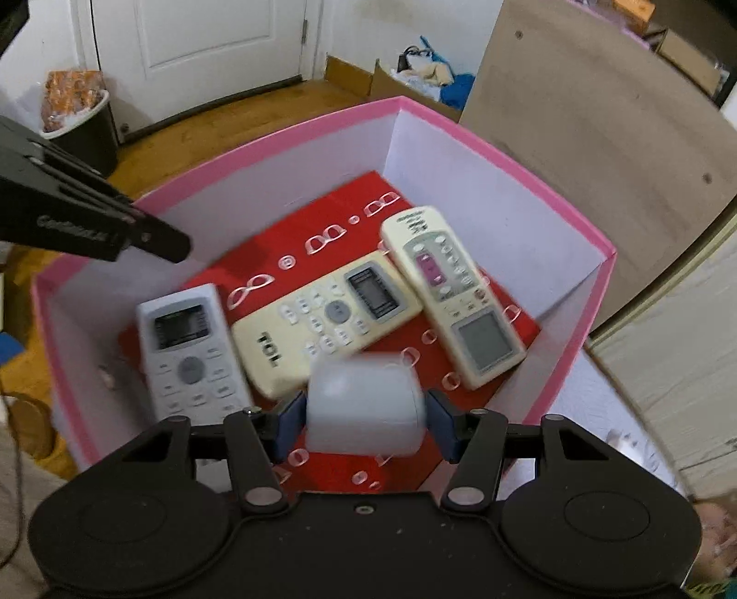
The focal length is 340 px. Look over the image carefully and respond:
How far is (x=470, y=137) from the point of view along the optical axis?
22.0 cm

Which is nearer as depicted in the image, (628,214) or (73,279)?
(73,279)

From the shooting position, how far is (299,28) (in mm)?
936

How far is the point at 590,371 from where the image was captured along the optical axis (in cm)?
26.3

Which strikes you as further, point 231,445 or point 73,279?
point 73,279

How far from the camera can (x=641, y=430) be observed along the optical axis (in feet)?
0.78

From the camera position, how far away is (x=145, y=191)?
0.73 metres

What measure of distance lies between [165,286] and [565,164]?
566mm

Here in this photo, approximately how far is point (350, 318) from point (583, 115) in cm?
47.9

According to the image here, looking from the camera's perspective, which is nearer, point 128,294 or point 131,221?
point 131,221

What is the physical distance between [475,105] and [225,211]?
1.746 ft

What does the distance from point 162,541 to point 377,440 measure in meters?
0.09

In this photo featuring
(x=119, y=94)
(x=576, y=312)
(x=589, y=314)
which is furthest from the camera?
(x=119, y=94)

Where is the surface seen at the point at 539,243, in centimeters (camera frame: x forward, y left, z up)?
(22.9, -13.2, 5.6)

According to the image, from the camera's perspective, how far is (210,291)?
0.20 meters

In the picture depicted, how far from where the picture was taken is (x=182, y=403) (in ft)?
0.54

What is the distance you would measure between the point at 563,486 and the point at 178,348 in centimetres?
19.2

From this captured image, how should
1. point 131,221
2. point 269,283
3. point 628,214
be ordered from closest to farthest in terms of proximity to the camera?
point 131,221, point 269,283, point 628,214

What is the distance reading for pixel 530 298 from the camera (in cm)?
26.4

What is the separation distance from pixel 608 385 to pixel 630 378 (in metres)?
0.35

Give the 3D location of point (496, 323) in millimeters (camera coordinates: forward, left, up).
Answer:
(236, -97, -4)

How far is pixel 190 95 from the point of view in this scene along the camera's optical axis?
0.88 metres

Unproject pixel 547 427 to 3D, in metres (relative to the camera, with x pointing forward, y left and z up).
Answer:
(0.080, -0.050, -0.029)
